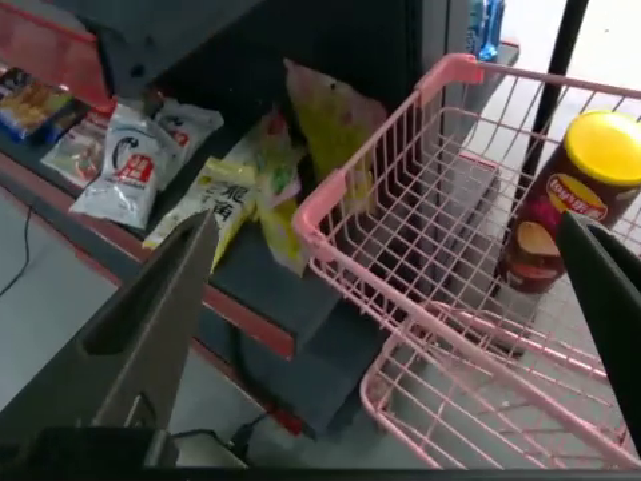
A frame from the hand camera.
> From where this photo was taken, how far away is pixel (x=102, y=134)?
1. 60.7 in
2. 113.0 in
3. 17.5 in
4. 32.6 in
4
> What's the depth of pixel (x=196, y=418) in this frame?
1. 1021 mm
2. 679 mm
1
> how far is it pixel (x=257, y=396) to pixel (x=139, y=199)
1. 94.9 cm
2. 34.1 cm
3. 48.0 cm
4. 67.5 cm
3
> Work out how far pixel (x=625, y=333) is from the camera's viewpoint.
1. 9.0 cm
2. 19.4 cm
1
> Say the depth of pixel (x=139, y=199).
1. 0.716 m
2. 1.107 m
1
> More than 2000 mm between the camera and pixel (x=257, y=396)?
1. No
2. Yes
1
